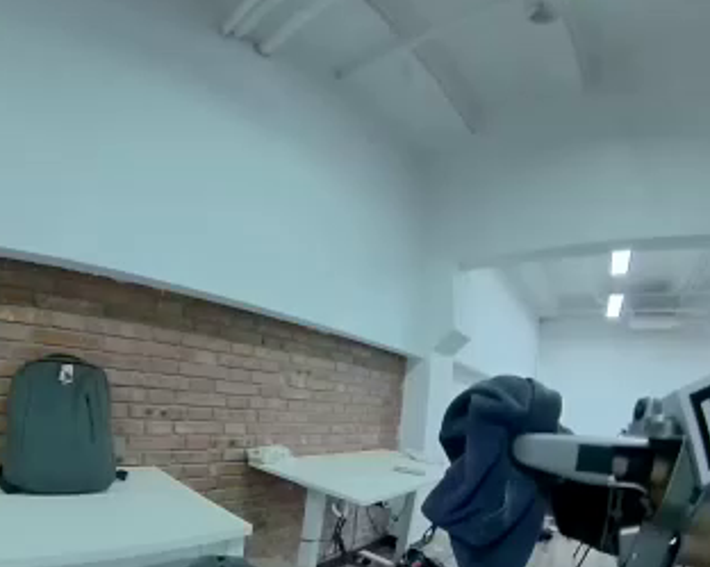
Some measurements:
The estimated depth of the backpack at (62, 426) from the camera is 579 mm.
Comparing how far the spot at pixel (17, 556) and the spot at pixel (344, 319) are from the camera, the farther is the spot at pixel (344, 319).
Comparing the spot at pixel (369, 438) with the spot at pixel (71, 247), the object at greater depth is the spot at pixel (369, 438).
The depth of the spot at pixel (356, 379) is 2059 mm.
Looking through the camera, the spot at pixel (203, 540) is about 513 mm away.
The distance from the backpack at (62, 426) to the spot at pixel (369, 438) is 1856 mm.
